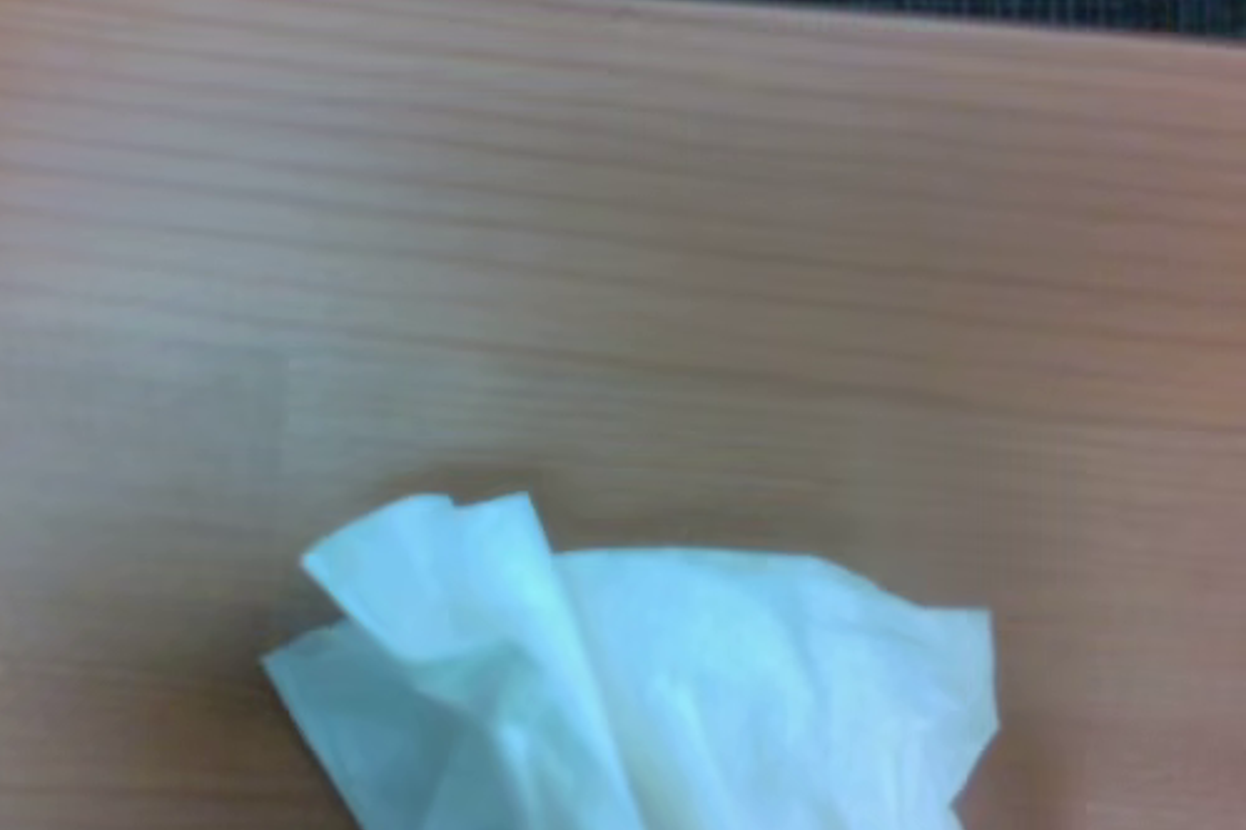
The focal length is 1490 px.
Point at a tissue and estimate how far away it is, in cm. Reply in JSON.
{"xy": [699, 768], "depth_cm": 12.0}
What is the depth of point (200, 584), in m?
0.145
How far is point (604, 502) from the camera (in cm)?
14.7
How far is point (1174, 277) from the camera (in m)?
0.146
